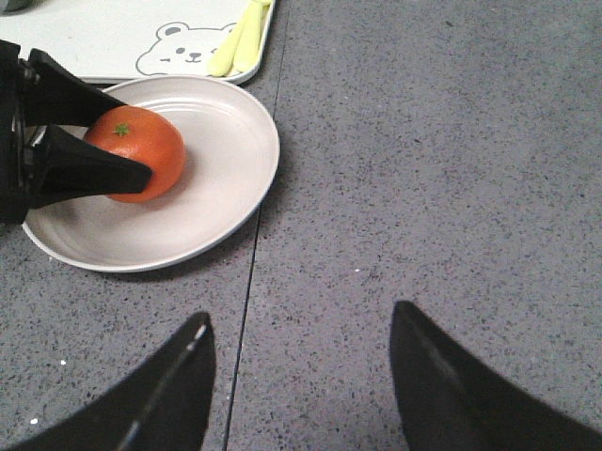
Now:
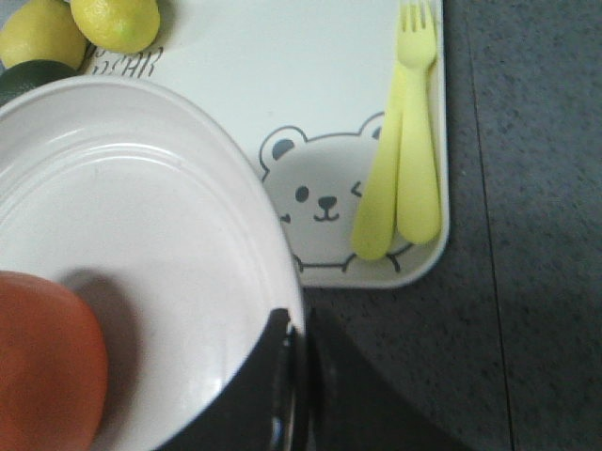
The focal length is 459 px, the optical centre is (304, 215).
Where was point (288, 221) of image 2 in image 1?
[168, 61]
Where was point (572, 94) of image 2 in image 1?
[331, 29]
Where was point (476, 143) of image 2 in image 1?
[283, 41]
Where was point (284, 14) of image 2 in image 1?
out of view
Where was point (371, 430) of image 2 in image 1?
on the gripper
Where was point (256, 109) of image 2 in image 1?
[159, 12]
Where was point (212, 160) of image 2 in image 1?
out of view
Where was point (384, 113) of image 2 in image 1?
[236, 23]
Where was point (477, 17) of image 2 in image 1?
out of view
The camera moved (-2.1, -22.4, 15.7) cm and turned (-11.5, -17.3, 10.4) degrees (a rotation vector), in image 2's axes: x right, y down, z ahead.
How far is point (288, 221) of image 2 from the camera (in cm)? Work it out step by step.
Match in image 1: (168, 61)
Lens distortion: small
Without the rotation = (168, 61) rotated by (11.5, 17.3, -10.4) degrees = (270, -22)
Parallax in y = -22 - 221 = -243 px
Pixels from centre = -22 - 215 = -237 px
Depth = (focal length * move down - pixels from centre * move ahead) / parallax = (459 * (-22.4) - (-237) * 15.7) / (-243) = (-10281.6 - (-3720.9)) / (-243) = -6560.7 / (-243) = 27.0 cm
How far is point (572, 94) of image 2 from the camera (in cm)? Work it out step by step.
Match in image 1: (331, 29)
Lens distortion: small
Without the rotation = (331, 29) rotated by (11.5, 17.3, -10.4) degrees = (438, -121)
Parallax in y = -121 - 94 = -215 px
Pixels from centre = -121 - 215 = -336 px
Depth = (focal length * move down - pixels from centre * move ahead) / parallax = (459 * (-22.4) - (-336) * 15.7) / (-215) = (-10281.6 - (-5275.2)) / (-215) = -5006.4 / (-215) = 23.3 cm
